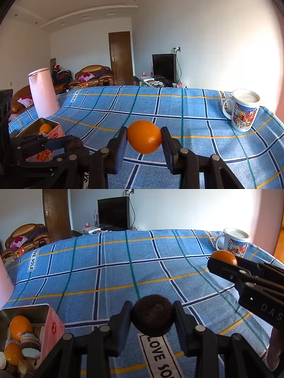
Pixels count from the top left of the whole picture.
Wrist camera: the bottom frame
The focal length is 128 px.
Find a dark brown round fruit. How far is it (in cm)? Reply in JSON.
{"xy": [152, 318], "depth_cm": 10.0}
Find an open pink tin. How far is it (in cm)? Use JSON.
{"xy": [50, 319], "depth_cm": 11.8}
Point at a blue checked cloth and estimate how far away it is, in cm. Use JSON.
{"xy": [114, 275], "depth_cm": 27.6}
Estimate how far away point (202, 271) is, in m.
0.301
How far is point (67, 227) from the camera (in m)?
3.373
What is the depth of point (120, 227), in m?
1.594
